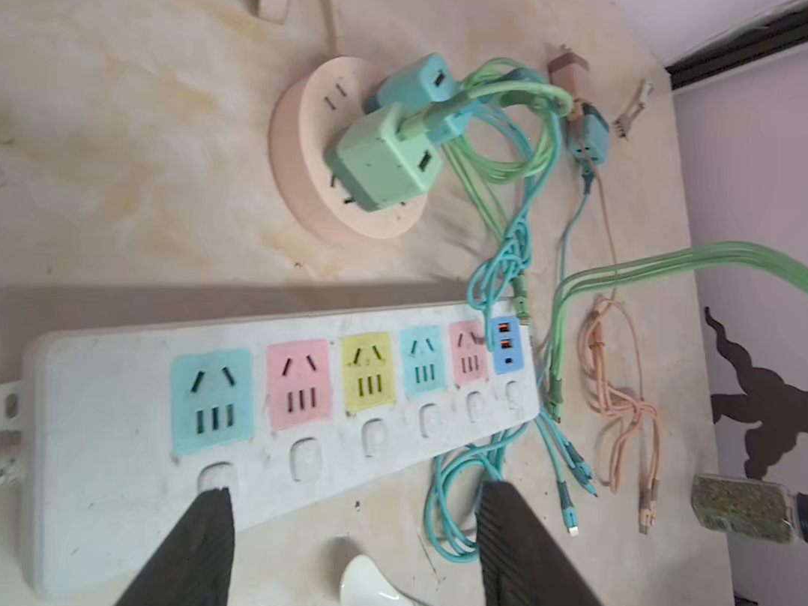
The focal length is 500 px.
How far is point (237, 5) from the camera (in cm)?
28.0
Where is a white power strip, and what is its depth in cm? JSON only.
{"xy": [282, 409], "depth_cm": 21.9}
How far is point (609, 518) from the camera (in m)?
0.446
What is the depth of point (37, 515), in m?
0.158
